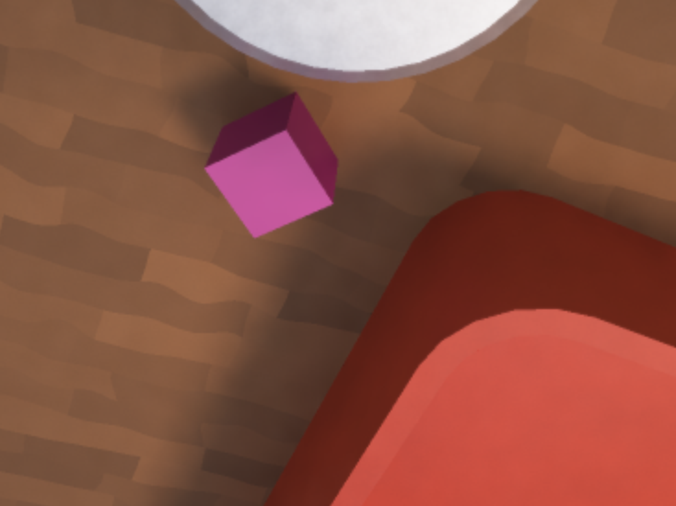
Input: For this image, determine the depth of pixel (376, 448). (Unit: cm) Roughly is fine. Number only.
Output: 18
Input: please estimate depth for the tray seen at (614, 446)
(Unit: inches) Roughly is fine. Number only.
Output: 10
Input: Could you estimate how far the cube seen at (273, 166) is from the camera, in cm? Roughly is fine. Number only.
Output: 17
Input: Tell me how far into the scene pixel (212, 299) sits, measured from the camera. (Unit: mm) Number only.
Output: 221
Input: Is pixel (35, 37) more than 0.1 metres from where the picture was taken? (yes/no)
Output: Yes
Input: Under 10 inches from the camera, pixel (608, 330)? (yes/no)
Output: Yes
